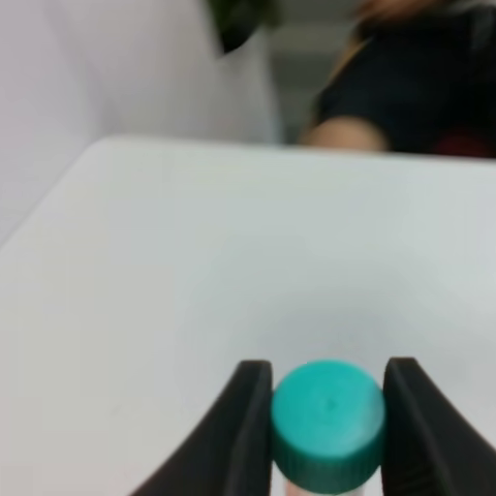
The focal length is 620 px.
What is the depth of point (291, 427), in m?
0.10
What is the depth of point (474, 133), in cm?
109.9
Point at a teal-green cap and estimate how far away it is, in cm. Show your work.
Location: (329, 403)
Edges: (273, 427), (383, 427)
Size in the image = 383 - 273 = 110 px
Real size ~ 1.8 cm
Distance = focal length * real size / size in the image = 620 * 1.8 / 110 = 10.1 cm
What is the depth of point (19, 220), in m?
0.68
